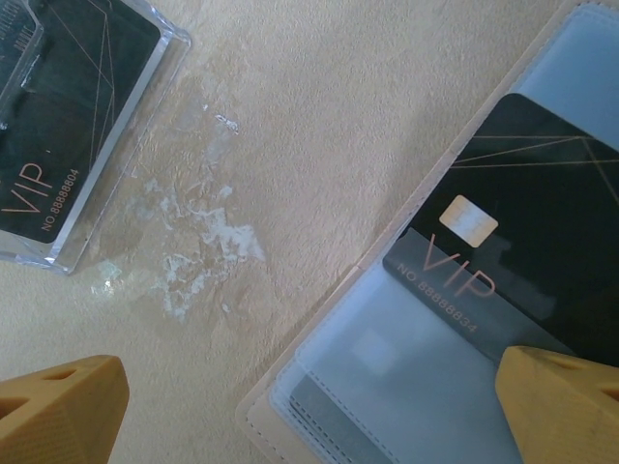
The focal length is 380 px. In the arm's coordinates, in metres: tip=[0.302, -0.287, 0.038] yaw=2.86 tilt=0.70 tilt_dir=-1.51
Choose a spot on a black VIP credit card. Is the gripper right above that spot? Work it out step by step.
Black VIP credit card: pixel (522, 222)
Spot straight below the gripper: (326, 357)
Gap right in the picture ~ 0.054 m
Gap up in the picture ~ 0.035 m
Picture right, in the arm's axes = (cos(yaw), sin(yaw)) = (cos(2.86), sin(2.86)) = (-0.961, 0.278)
Picture up, in the arm's axes = (-sin(yaw), cos(yaw)) = (-0.278, -0.961)
Move = gap right * picture right + gap up * picture up = 0.054 * (-0.961, 0.278) + 0.035 * (-0.278, -0.961) = (-0.062, -0.019) m
New position = tip + move = (0.302, -0.287) + (-0.062, -0.019) = (0.240, -0.306) m
Distance to move = sqrt((-0.062)**2 + (-0.019)**2) = 0.065 m
Lined up (within 0.02 m)? 0.065 >= 0.02, so no
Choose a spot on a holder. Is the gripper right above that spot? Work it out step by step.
Holder: pixel (387, 377)
Spot straight below the gripper: (326, 357)
Gap right in the picture ~ 0.018 m
Gap up in the picture ~ -0.005 m
Picture right, in the arm's axes = (cos(yaw), sin(yaw)) = (cos(2.86), sin(2.86)) = (-0.961, 0.278)
Picture up, in the arm's axes = (-sin(yaw), cos(yaw)) = (-0.278, -0.961)
Move = gap right * picture right + gap up * picture up = 0.018 * (-0.961, 0.278) + (-0.005) * (-0.278, -0.961) = (-0.016, 0.010) m
New position = tip + move = (0.302, -0.287) + (-0.016, 0.010) = (0.286, -0.277) m
Distance to move = sqrt((-0.016)**2 + 0.010**2) = 0.019 m
Lined up (within 0.02 m)? 0.019 < 0.02, so yes
